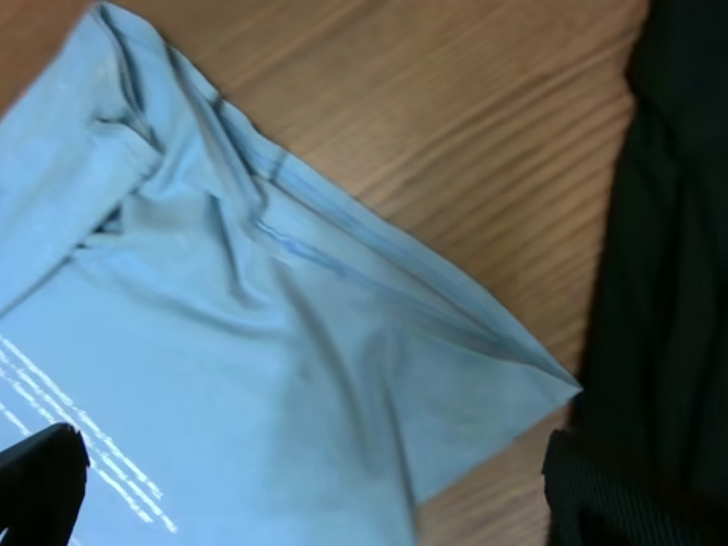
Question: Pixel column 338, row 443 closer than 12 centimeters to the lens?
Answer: No

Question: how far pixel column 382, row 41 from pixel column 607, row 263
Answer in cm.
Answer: 16.9 centimeters

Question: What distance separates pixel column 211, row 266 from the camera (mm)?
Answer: 273 millimeters

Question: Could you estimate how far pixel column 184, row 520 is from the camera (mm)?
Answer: 289 millimeters

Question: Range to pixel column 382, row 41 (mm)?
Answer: 272 millimeters

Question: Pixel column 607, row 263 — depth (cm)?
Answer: 27.2 centimeters

